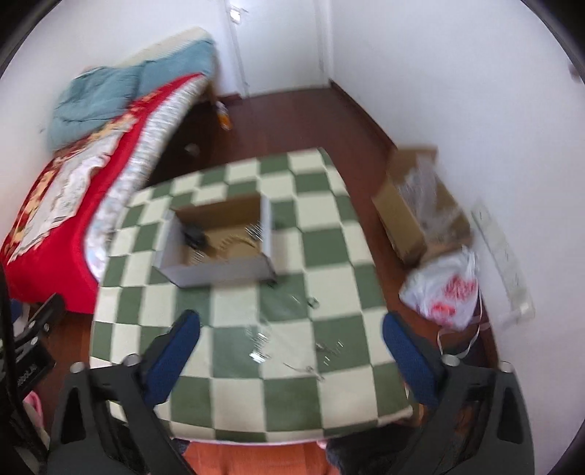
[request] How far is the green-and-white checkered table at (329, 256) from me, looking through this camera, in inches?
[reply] 14.5
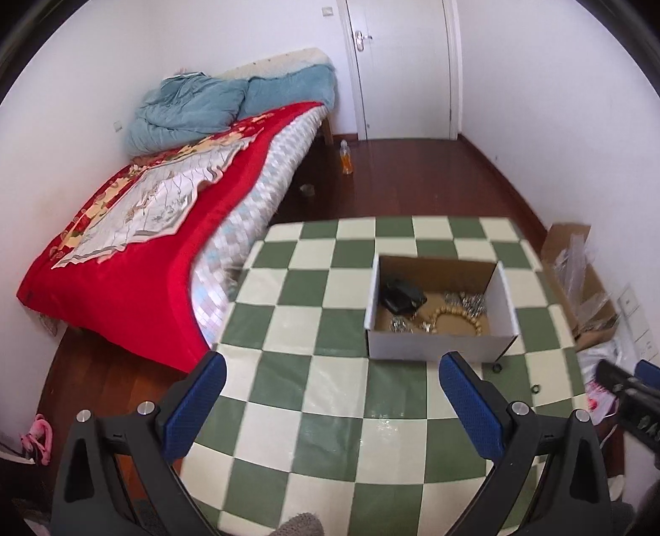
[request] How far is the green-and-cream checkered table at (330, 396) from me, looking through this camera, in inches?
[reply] 11.5
